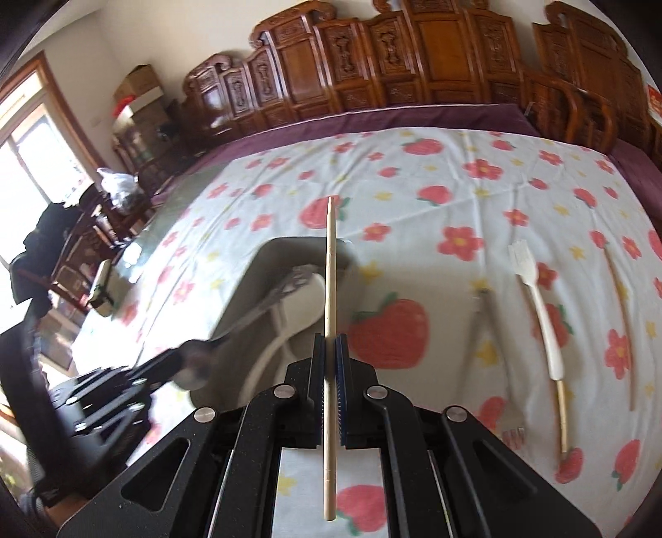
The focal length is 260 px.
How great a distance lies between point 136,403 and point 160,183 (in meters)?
1.80

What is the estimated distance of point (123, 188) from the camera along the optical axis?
1297 mm

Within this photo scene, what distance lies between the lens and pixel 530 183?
285mm

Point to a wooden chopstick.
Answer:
(330,265)

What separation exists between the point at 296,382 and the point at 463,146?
19.56 inches

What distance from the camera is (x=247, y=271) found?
0.903ft

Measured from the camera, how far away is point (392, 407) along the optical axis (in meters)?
0.07

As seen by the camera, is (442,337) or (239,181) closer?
(442,337)

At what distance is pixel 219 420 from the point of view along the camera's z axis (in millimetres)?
66

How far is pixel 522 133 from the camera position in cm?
54.9

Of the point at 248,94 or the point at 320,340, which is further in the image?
the point at 248,94

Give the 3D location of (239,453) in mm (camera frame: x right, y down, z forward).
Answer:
(-23, 45, 52)

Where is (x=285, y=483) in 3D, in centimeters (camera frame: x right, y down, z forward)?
(-4.0, 18.5, 17.4)

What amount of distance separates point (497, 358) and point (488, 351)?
11mm

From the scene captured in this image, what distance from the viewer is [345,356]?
10.2 cm

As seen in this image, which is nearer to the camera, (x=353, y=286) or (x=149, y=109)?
(x=353, y=286)

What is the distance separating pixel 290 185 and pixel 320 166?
0.243 feet

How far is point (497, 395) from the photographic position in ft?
0.54
